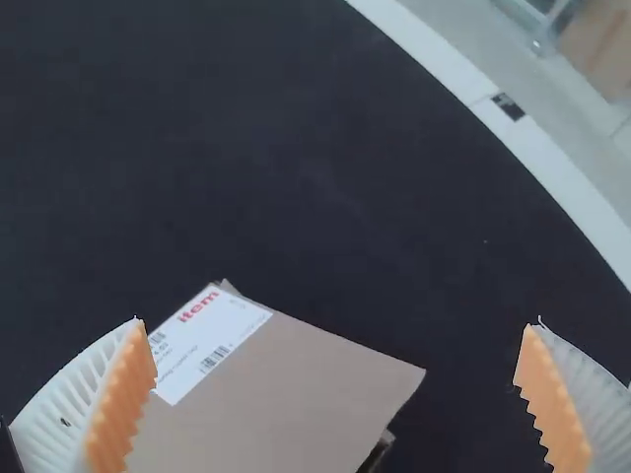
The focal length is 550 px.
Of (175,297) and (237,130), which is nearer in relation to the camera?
(175,297)

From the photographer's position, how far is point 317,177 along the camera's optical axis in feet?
1.538

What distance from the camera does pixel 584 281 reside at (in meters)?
0.543

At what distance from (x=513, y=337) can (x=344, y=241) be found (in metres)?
0.173

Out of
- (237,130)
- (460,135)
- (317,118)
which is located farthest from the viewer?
(460,135)

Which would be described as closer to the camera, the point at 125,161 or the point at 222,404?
the point at 222,404

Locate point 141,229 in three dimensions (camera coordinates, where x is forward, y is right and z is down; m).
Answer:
(0.375, -0.145, -0.013)

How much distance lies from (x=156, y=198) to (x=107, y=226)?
1.83 inches

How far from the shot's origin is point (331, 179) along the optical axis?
474mm

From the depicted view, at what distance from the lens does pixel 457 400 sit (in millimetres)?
400

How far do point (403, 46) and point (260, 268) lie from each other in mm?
409

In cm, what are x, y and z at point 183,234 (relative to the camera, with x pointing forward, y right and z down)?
(38.7, -11.5, -0.9)

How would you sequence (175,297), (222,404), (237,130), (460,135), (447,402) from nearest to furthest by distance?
(222,404) < (175,297) < (447,402) < (237,130) < (460,135)

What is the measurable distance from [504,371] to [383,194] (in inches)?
7.49

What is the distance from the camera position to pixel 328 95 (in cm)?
53.9

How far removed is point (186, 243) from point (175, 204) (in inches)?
1.43

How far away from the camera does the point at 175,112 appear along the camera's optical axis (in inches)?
17.60

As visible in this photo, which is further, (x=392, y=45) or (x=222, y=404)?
(x=392, y=45)

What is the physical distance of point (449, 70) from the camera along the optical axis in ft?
2.241

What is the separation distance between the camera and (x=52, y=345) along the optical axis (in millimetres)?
301

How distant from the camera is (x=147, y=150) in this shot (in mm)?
414

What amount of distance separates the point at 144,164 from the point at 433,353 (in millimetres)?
273

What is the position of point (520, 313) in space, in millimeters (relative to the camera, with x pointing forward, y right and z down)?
(476, 166, 62)
